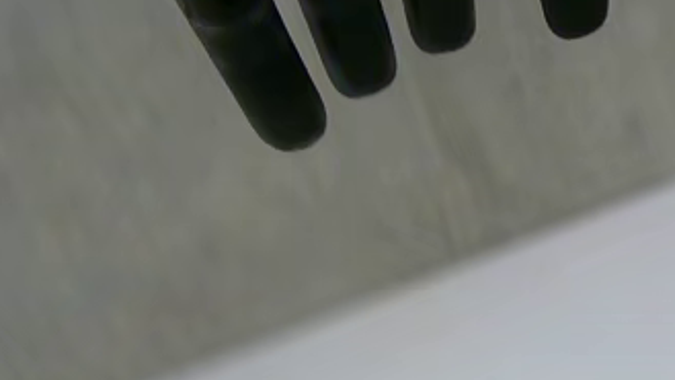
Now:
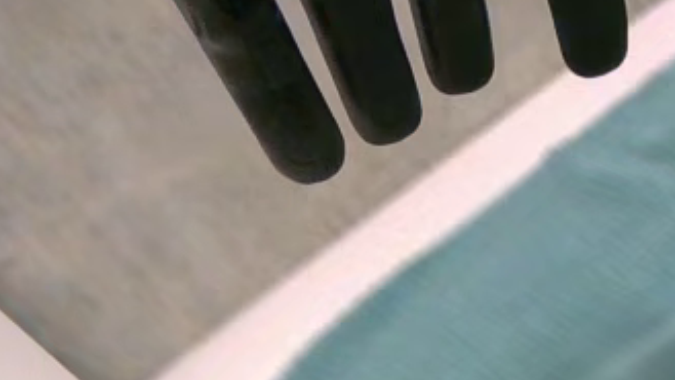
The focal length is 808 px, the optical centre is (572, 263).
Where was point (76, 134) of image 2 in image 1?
out of view
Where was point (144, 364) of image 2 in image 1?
out of view
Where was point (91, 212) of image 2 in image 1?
out of view
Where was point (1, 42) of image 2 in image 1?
out of view
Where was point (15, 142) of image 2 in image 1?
out of view
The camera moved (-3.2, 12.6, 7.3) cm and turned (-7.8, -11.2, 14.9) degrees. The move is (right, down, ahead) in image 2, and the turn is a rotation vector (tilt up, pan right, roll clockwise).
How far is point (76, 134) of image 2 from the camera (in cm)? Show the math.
Same point in image 1: out of view, so can't triangulate
Depth ≈ 59.5 cm
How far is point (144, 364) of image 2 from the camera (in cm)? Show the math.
Same point in image 1: out of view, so can't triangulate
Depth ≈ 65.4 cm
